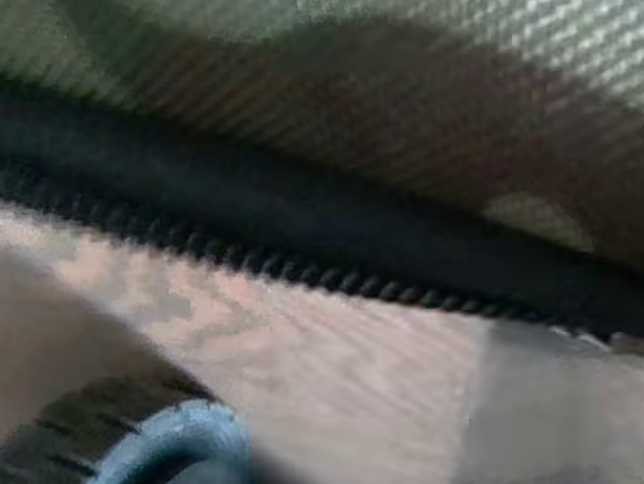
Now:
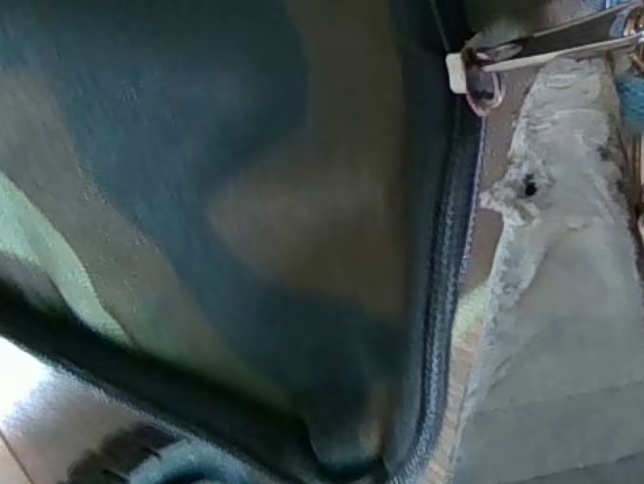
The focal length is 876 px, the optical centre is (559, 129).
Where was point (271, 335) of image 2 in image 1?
out of view
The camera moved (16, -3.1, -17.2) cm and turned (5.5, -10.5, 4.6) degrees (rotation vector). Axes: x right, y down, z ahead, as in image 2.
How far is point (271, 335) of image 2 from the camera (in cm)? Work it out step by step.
Same point in image 1: out of view, so can't triangulate
Depth by eye ≈ 19.2 cm
